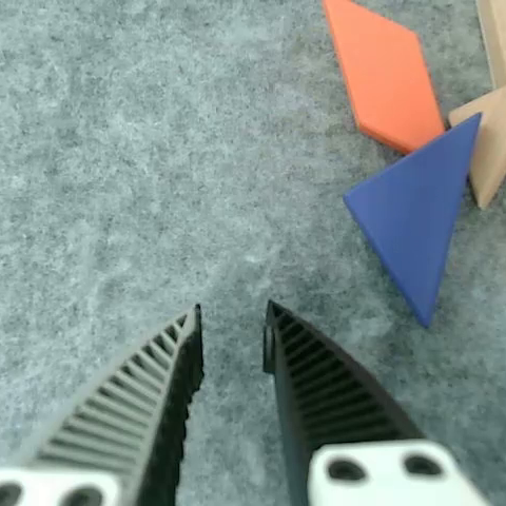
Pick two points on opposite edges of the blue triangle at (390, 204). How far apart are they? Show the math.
Real size ≈ 3.3 cm
Edge pixels: (346, 194), (455, 220)
Apparent size = √((455 - 346)² + (220 - 194)²) = 112 px
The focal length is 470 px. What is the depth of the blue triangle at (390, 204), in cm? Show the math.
Depth = focal length × real size / apparent size = 470 × 3.3 / 112 = 13.8 cm
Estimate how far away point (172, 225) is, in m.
0.16
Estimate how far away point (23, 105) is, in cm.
17.0
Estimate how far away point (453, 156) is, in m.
0.14
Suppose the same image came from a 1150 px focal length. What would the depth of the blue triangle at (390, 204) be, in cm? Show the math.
Depth = focal length × real size / apparent size = 1150 × 3.3 / 112 = 33.9 cm
